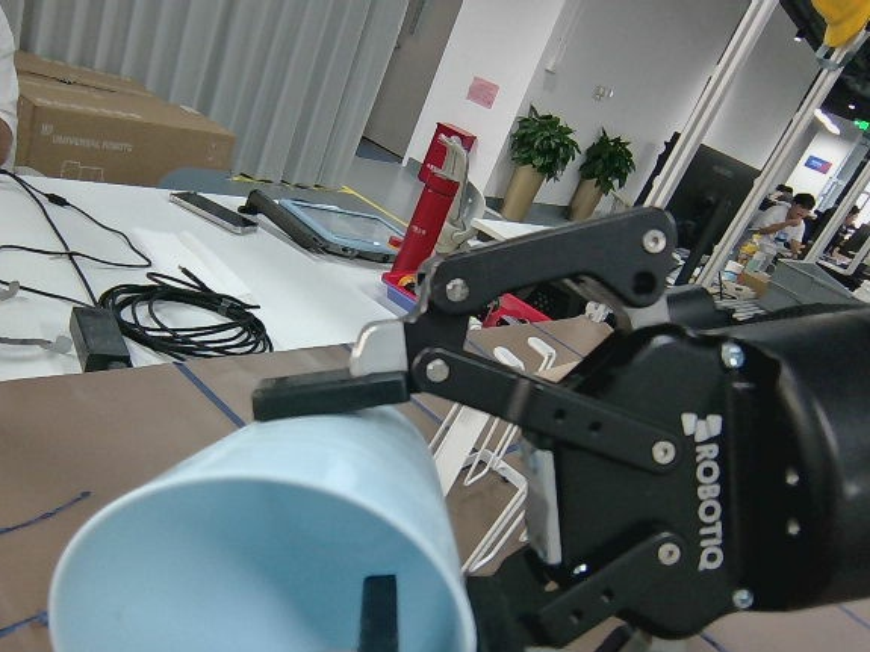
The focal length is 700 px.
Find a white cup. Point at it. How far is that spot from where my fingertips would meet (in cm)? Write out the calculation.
Where the fingertips would meet: at (444, 617), depth ≈ 16.0 cm
White cup: at (220, 574), depth ≈ 18.5 cm
Ahead = object depth − fingertip depth = 18.5 − 16.0 = 2.5 cm
Right of the fingertips ≈ -5.7 cm
Down from the fingertips ≈ -0.2 cm
Total distance = √(ahead² + right² + down²) = √(2.5² + (-5.7)² + (-0.2)²) = 6.2 cm
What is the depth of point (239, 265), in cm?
118.4
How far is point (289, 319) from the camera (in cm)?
107.0
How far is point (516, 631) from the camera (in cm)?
13.1
